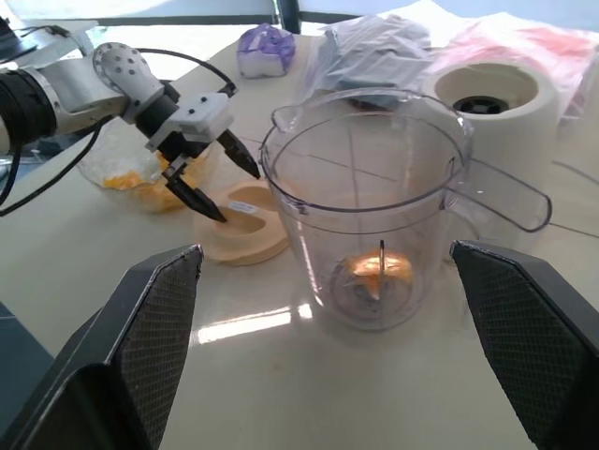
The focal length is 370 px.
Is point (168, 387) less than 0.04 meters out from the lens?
No

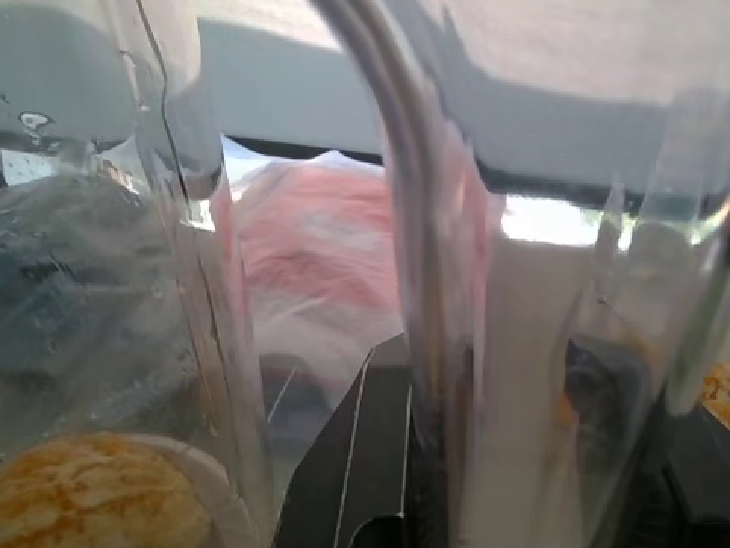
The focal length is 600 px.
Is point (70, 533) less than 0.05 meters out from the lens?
No

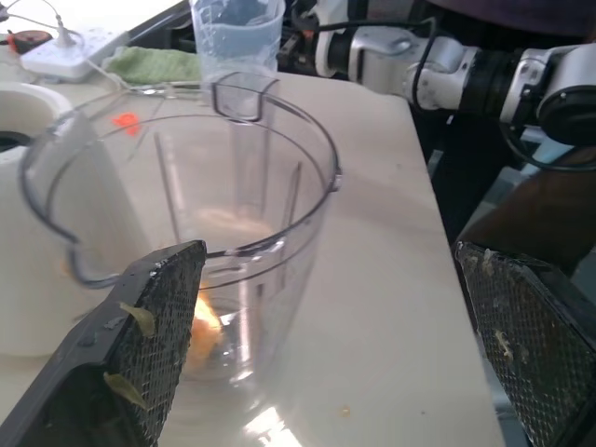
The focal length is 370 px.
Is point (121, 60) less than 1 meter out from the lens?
Yes

